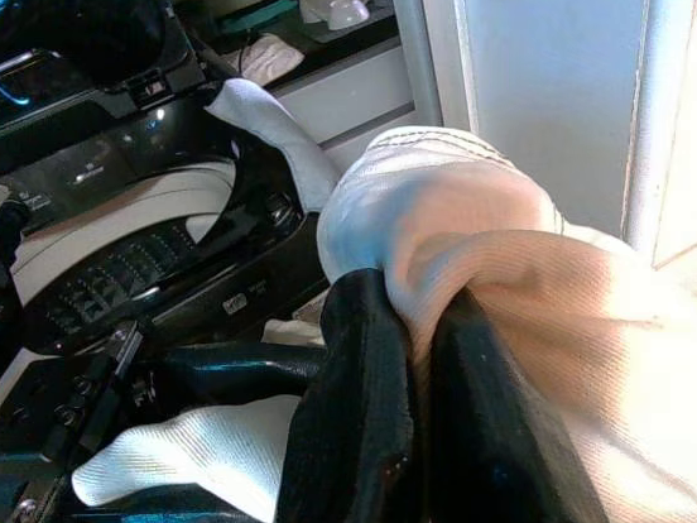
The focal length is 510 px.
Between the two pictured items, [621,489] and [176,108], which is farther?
[176,108]

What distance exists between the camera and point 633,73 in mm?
195

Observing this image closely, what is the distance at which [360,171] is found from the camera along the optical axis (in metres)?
0.15

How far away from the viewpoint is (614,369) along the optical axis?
85 mm

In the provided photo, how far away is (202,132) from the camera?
659 mm

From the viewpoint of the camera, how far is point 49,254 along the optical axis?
77.3 centimetres

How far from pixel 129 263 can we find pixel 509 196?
740mm

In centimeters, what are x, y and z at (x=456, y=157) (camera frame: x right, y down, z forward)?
(3.1, -3.0, 14.7)

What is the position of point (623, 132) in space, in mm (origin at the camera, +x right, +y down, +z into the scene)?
(116, -55, 211)

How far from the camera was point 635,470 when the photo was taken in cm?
8.0

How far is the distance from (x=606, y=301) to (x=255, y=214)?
0.47 m

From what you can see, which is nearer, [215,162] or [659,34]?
[659,34]

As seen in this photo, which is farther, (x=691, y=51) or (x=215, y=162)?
(x=215, y=162)

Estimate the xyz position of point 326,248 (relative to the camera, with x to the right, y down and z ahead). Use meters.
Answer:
(-0.006, -0.003, 0.135)

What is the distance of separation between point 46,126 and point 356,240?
2.120 feet

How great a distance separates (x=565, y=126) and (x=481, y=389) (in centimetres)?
21.9

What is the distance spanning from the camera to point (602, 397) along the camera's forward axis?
8.4 cm

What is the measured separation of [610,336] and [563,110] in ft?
0.60

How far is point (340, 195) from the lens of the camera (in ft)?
0.47

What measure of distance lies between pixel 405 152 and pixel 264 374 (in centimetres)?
7.9

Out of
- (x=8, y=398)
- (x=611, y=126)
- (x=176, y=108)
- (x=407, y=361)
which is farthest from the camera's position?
(x=176, y=108)

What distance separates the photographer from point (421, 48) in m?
0.31

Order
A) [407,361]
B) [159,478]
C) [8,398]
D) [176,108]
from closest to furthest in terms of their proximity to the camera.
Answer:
[407,361], [159,478], [8,398], [176,108]
